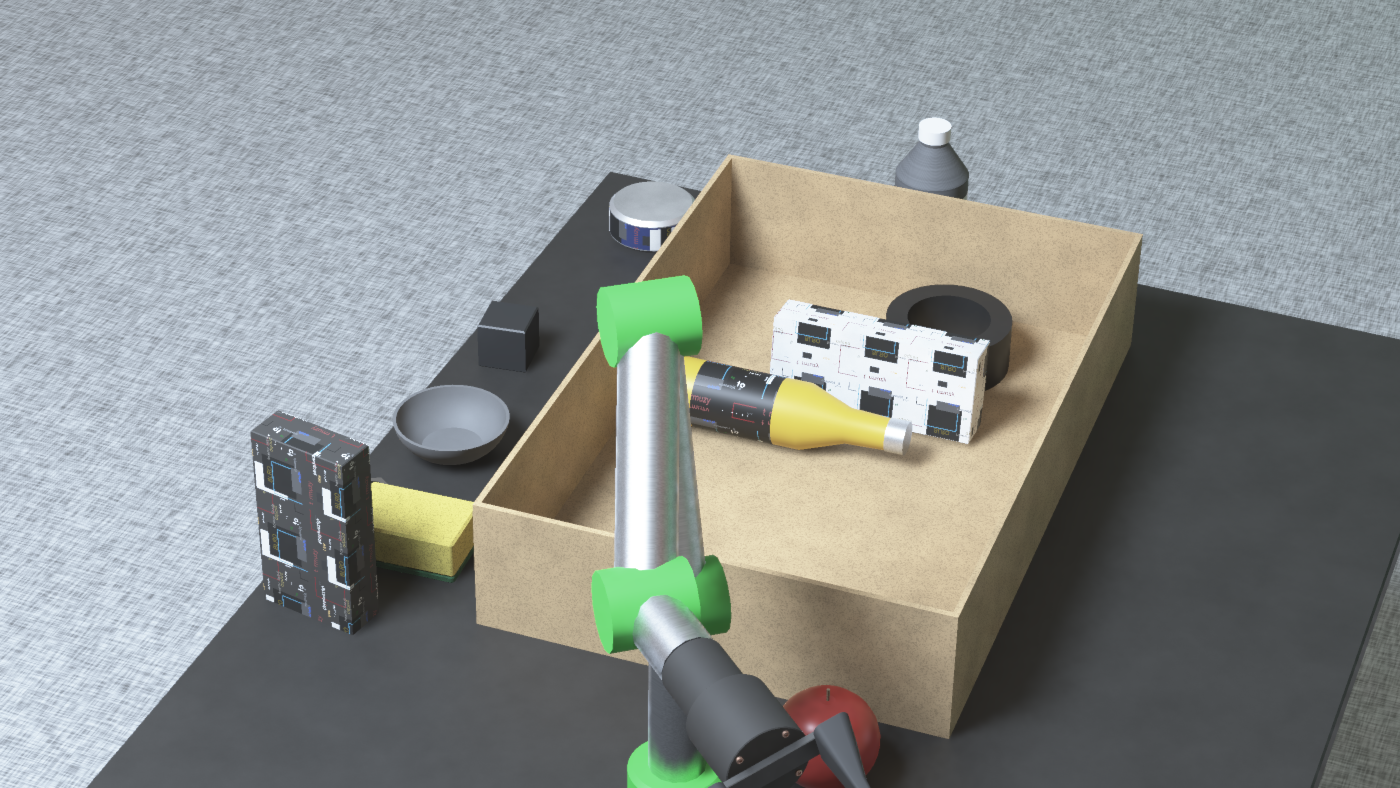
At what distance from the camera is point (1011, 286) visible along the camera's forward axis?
9.353 ft

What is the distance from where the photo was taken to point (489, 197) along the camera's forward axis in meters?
4.246

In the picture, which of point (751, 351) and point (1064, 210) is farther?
point (1064, 210)

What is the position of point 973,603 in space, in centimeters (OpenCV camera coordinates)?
(21.1, 16.2, 235.8)

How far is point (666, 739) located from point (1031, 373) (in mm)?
688

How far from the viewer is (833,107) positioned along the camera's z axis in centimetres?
447.1

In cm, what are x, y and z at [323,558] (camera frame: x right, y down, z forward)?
(-30.1, 13.2, 244.6)

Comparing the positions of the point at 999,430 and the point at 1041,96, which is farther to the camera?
the point at 1041,96

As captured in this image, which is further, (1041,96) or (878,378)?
(1041,96)

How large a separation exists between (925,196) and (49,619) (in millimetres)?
1215

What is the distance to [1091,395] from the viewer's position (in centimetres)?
268.9

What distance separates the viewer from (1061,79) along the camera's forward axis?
455.1 centimetres

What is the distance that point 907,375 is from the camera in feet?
8.816

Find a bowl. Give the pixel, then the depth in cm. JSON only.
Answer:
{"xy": [451, 423], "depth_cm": 271.5}

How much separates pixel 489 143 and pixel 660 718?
2221mm

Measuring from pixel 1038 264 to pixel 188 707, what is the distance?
0.910 meters

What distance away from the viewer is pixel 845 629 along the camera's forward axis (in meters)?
2.356

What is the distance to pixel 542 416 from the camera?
252.5cm

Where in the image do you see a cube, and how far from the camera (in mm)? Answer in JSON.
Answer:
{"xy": [508, 336], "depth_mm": 2775}
